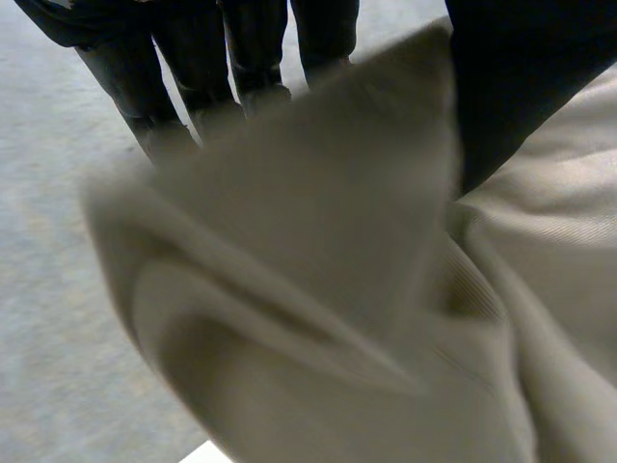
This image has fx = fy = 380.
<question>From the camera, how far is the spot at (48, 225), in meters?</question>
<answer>Looks like 0.546 m.</answer>
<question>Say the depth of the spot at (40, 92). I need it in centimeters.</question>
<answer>Roughly 54.1 cm.</answer>
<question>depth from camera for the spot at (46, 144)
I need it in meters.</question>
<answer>The camera is 0.544 m from the spot at (46, 144).</answer>
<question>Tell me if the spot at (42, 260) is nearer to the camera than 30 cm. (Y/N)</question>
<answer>N</answer>
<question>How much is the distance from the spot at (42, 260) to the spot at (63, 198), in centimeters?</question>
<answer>approx 9.5 cm</answer>
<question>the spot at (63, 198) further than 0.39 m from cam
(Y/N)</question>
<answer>Y</answer>
